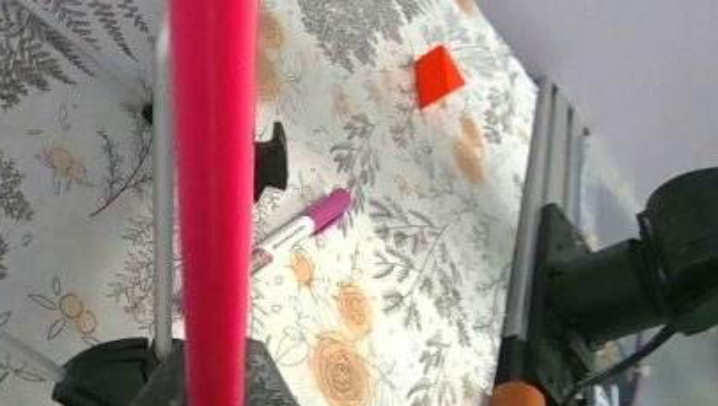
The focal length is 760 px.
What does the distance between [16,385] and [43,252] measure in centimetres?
5.1

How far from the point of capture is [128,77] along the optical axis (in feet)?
1.098

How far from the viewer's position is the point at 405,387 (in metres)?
0.397

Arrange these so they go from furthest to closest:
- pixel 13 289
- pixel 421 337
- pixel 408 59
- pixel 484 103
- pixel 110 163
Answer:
1. pixel 484 103
2. pixel 408 59
3. pixel 421 337
4. pixel 110 163
5. pixel 13 289

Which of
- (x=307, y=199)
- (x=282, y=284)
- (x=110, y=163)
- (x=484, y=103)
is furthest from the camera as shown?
(x=484, y=103)

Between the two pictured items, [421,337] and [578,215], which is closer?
[421,337]

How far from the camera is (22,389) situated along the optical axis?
0.229m

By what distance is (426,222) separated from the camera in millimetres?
494

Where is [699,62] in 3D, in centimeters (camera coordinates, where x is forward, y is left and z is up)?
(79.6, -31.6, 13.0)

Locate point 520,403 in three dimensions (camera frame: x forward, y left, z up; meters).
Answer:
(0.439, -0.088, -0.112)

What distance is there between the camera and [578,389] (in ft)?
1.708

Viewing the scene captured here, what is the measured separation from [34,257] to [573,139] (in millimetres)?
636

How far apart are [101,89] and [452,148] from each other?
0.307 metres

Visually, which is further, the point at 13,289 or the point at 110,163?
the point at 110,163

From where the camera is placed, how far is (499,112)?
0.678 meters

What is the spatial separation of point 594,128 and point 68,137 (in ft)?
2.182

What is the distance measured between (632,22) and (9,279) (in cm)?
68.3

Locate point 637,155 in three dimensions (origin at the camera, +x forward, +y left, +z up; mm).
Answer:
(861, -284, 47)

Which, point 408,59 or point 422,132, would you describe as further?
point 408,59

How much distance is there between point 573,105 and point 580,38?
0.238 feet

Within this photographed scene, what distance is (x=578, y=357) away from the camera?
54.1cm

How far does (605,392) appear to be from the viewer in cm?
58.4

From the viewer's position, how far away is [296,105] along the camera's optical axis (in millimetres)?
435
